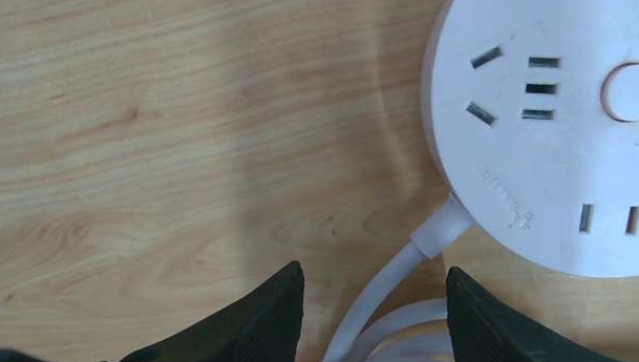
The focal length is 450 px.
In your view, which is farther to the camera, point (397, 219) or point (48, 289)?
point (48, 289)

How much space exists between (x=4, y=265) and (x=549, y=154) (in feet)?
0.609

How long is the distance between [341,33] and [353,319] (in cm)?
9.0

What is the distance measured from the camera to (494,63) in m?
0.107

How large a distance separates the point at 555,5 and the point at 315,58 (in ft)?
0.227

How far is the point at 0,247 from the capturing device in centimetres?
17.2

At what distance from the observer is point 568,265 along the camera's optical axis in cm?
11.6

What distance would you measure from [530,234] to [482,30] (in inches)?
2.13

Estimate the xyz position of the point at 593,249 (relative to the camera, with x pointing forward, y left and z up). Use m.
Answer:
(0.113, -0.074, -0.018)

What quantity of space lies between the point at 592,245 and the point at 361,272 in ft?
0.242

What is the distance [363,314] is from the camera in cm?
14.3

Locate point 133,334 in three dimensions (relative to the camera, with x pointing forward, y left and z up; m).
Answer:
(0.173, 0.068, -0.057)

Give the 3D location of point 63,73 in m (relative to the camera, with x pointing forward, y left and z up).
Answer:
(0.155, 0.080, 0.033)

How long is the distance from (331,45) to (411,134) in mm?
37

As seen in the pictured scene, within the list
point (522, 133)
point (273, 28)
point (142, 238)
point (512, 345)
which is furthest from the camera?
point (142, 238)

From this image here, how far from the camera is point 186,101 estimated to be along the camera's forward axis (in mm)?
151

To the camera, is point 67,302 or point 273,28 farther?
point 67,302

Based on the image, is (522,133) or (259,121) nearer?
(522,133)

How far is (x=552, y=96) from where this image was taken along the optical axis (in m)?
0.107

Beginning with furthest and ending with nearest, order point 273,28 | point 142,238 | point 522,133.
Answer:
point 142,238 > point 273,28 > point 522,133

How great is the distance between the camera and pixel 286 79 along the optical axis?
145 mm

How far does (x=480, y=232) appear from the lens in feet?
0.481

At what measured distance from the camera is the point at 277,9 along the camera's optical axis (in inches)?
5.56
